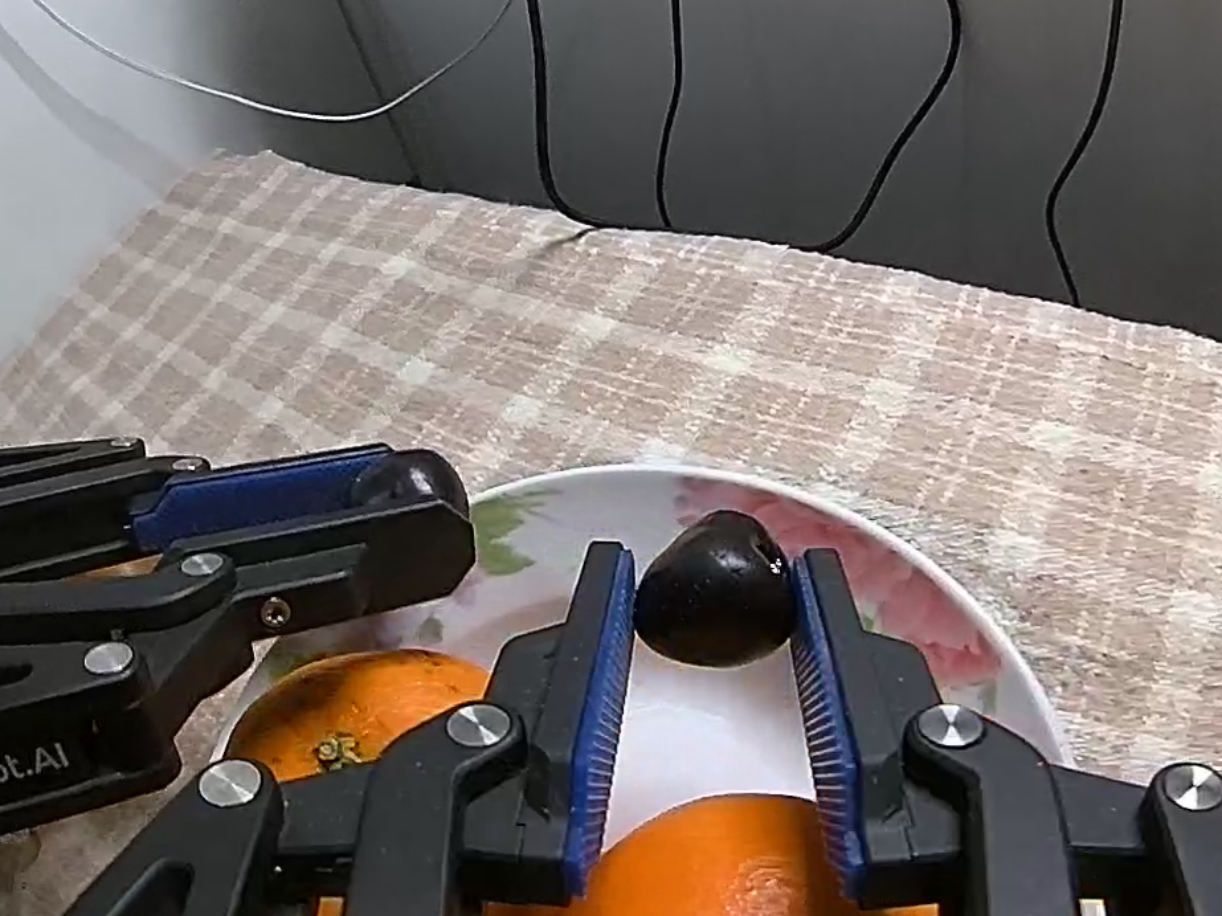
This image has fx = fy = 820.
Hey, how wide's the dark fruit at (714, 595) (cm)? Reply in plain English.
The span of the dark fruit at (714, 595) from edge to edge is 2.3 cm.
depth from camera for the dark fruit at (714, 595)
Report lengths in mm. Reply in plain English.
The dark fruit at (714, 595) lies at roughly 108 mm from the camera.
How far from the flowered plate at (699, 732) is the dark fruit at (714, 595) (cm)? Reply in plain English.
The vector from the dark fruit at (714, 595) to the flowered plate at (699, 732) has a length of 6.9 cm.
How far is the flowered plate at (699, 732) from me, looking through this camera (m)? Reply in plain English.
The flowered plate at (699, 732) has a depth from the camera of 0.160 m.
